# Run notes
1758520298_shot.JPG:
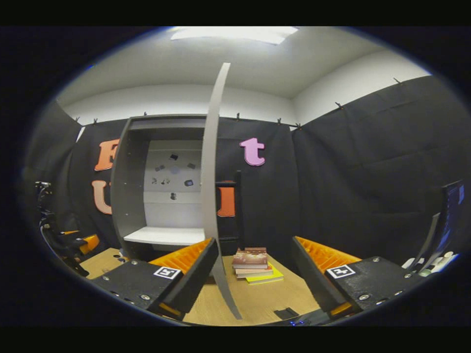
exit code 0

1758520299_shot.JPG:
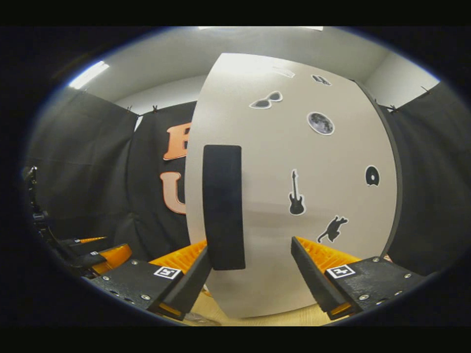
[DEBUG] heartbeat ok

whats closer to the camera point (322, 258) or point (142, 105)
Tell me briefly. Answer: Point (322, 258), I think.
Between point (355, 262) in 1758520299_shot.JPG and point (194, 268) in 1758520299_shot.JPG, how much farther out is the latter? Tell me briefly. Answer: Depth difference is 26 millimeters.
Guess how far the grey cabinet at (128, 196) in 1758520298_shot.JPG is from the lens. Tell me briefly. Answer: Looks like 592 millimeters.
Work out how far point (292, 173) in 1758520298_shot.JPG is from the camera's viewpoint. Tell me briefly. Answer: 1164 millimeters, roughly.
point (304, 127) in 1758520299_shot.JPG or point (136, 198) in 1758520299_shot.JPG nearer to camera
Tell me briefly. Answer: Point (304, 127) in 1758520299_shot.JPG is the nearer one.
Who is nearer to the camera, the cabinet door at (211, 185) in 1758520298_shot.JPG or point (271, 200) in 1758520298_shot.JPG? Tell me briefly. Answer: Looks like the cabinet door at (211, 185) in 1758520298_shot.JPG.
